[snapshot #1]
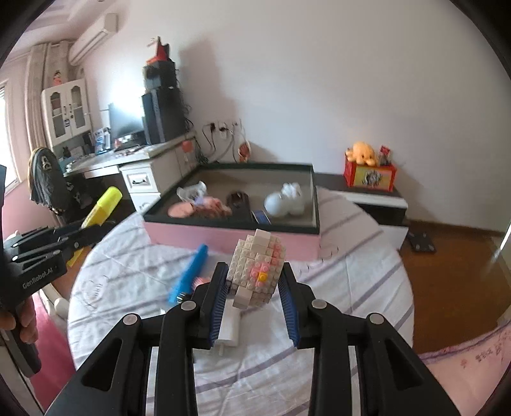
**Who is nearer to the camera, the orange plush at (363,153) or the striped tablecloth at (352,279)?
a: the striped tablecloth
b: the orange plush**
a

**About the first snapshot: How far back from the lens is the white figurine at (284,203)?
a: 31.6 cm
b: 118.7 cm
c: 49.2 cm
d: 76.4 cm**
a

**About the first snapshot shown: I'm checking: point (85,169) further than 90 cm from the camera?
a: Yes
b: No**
a

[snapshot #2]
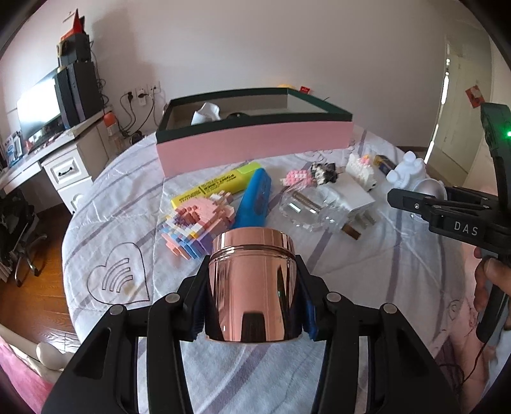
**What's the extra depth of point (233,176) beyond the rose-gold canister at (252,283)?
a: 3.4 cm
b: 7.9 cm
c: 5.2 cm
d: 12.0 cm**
d

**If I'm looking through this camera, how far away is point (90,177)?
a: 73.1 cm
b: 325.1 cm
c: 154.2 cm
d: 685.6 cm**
a

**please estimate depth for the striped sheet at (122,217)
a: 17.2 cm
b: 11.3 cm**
a

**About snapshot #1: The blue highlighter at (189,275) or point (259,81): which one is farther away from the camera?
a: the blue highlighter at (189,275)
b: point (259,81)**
b

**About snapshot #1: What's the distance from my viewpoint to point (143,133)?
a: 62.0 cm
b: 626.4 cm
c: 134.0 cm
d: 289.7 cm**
c

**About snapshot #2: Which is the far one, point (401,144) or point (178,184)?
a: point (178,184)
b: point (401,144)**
b

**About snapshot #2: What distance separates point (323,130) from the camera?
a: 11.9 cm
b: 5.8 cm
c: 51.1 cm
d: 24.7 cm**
d

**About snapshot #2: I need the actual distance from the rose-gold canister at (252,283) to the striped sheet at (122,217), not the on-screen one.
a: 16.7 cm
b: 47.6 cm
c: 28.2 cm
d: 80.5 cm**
a

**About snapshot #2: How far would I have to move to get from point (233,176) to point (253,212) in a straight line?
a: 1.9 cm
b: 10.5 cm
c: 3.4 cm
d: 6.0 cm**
d

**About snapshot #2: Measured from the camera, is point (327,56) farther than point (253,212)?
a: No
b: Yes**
b

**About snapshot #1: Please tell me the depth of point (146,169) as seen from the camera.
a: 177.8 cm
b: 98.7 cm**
b

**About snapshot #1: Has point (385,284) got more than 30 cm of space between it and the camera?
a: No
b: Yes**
a

